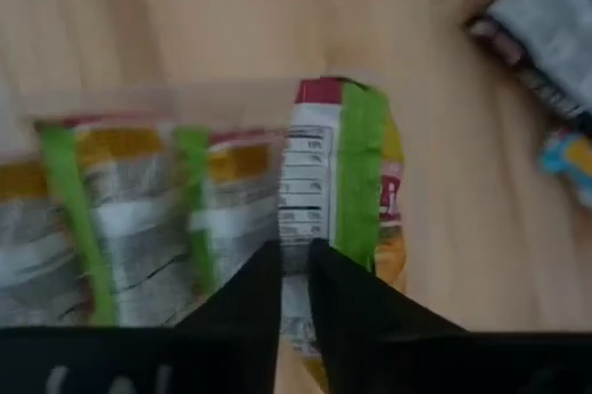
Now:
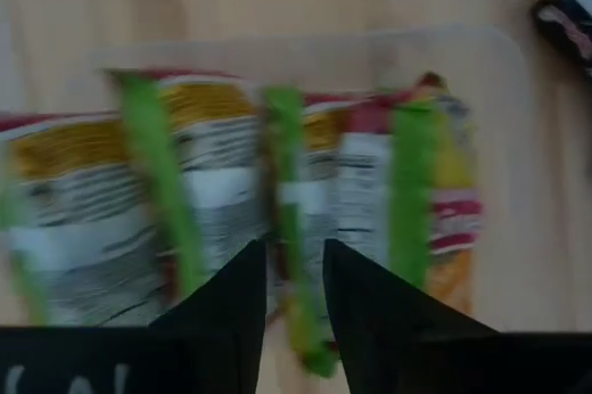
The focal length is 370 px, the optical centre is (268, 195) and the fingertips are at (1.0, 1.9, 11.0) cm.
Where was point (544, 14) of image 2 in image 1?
[475, 29]
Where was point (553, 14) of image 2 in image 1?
[482, 28]
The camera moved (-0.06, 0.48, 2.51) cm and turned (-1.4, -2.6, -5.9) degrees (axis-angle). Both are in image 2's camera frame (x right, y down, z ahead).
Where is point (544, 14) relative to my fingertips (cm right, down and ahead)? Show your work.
Match in image 1: (475, 29)
Lens distortion: small
Without the rotation = (475, 29) rotated by (1.4, 2.6, 5.9) degrees = (517, 37)
Shift in x = 517 − 544 = -27 px
Pixels from centre = 517 − 268 = 249 px
Depth = (focal length × move right − pixels from centre × move ahead) / shift = (370 × (-0.06) − 249 × 2.51) / (-27) = (-22.2 − 624.99) / (-27) = -647.19 / (-27) = 24.0 cm
Right of the camera ≈ 18.2 cm
Down from the camera ≈ -11.9 cm
From the fingertips = (right, down, depth) − fingertips = (18.2, -11.9, 24.0) − (1.0, 1.9, 11.0) = (17.2, -13.8, 13.0) cm
Would closing now pinch that exact spot? no
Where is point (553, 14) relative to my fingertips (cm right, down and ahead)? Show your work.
Match in image 1: (482, 28)
Lens distortion: small
Without the rotation = (482, 28) rotated by (1.4, 2.6, 5.9) degrees = (525, 37)
Shift in x = 525 − 553 = -28 px
Pixels from centre = 525 − 268 = 257 px
Depth = (focal length × move right − pixels from centre × move ahead) / shift = (370 × (-0.06) − 257 × 2.51) / (-28) = (-22.2 − 645.07) / (-28) = -667.27 / (-28) = 23.8 cm
Right of the camera ≈ 18.6 cm
Down from the camera ≈ -11.8 cm
From the fingertips = (right, down, depth) − fingertips = (18.6, -11.8, 23.8) − (1.0, 1.9, 11.0) = (17.6, -13.7, 12.8) cm
Would closing now pinch that exact spot? no
